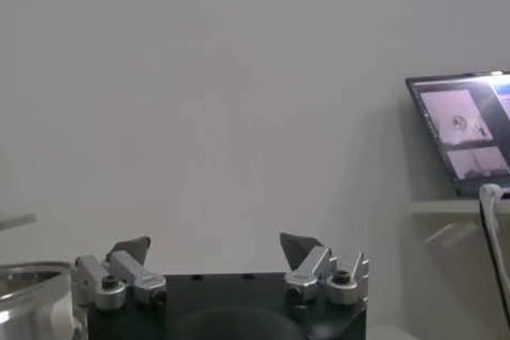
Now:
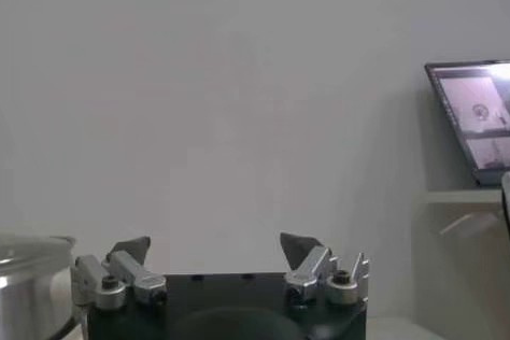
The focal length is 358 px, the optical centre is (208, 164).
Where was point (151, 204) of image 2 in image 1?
[144, 222]
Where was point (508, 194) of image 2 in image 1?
[485, 205]
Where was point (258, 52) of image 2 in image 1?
[245, 70]
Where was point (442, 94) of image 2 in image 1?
[423, 107]
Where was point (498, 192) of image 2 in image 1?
[477, 202]
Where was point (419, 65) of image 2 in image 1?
[400, 79]
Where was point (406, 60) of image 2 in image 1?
[387, 75]
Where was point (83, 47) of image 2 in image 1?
[73, 69]
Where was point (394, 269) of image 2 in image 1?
[382, 278]
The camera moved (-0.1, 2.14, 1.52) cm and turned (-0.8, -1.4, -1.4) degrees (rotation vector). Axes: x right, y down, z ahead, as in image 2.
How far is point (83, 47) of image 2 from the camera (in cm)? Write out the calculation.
Same point in image 1: (73, 69)
Lens distortion: small
Without the rotation = (73, 69) rotated by (0.8, 1.4, 1.4) degrees = (85, 61)
Parallax in y = 61 - 47 = 14 px
Pixels from centre = 61 - 164 = -103 px
Depth = (focal length × move down - pixels from centre × move ahead) / parallax = (358 × 2.14 - (-103) × 1.52) / 14 = (766.12 - (-156.56)) / 14 = 922.68 / 14 = 65.9 cm
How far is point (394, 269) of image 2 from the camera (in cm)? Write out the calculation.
Same point in image 1: (382, 278)
Lens distortion: small
Without the rotation = (382, 278) rotated by (0.8, 1.4, 1.4) degrees = (389, 278)
Parallax in y = 278 - 269 = 9 px, too small to triangulate
Depth ≈ 67.9 cm
